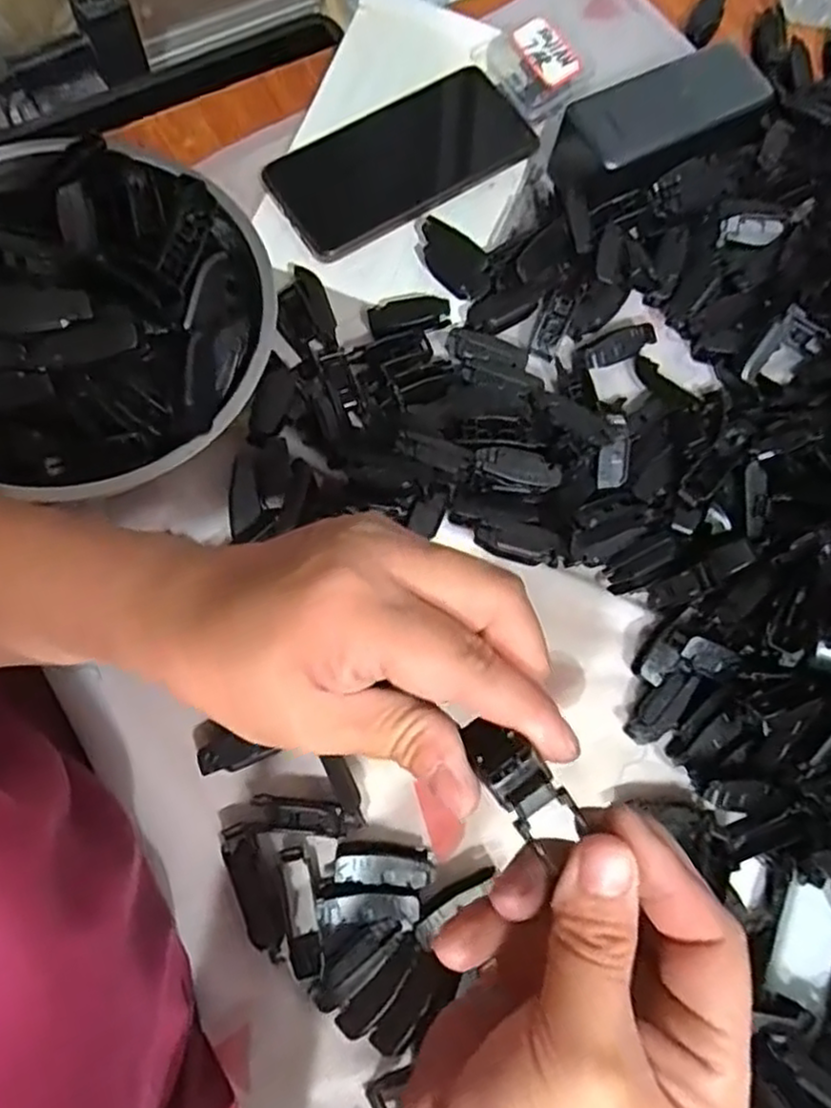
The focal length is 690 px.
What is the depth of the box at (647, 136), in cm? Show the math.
Endpoints: (549, 174), (767, 80)
True size ≈ 15.0 cm
Apparent size = √((767 - 549)² + (174 - 80)²) = 237 px
Distance = focal length · true size / apparent size = 690 · 15.0 / 237 = 43.7 cm
